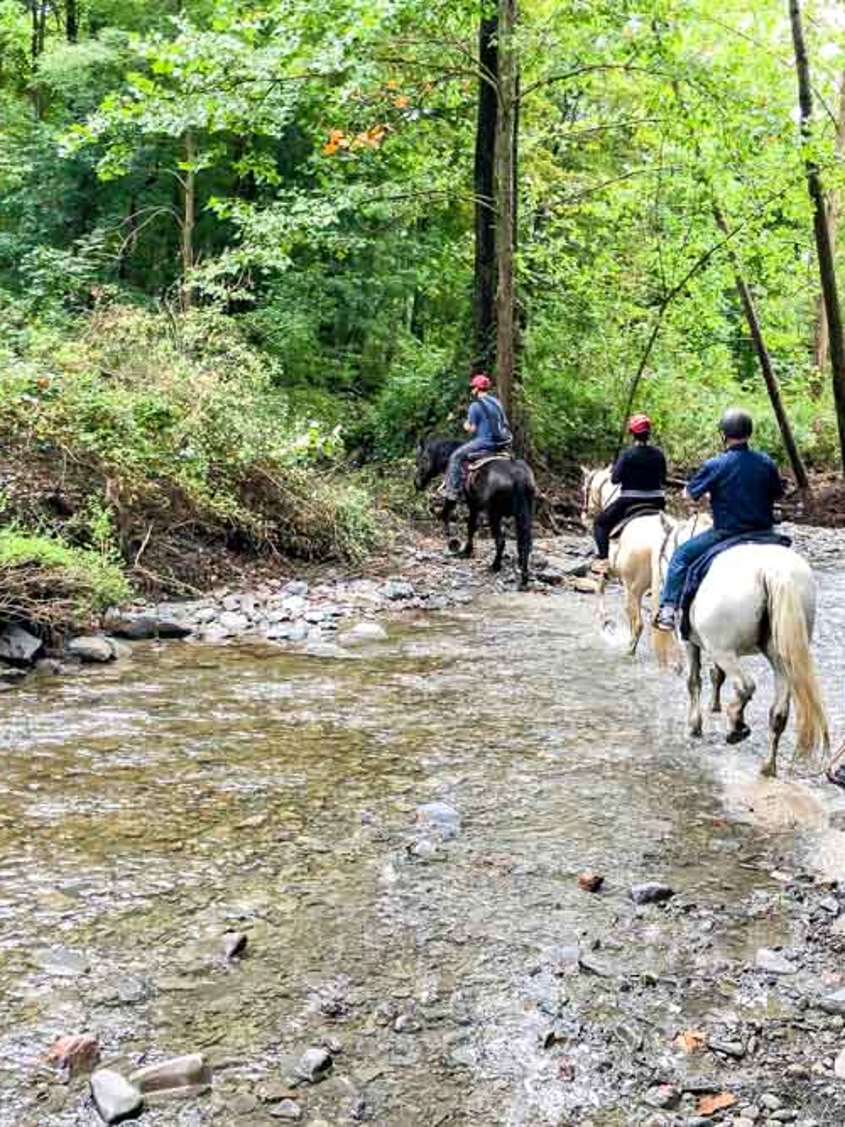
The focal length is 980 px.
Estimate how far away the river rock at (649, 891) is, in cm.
478.9
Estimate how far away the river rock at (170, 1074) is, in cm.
324.2
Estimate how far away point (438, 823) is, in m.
5.602
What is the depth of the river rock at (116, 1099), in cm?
311.1
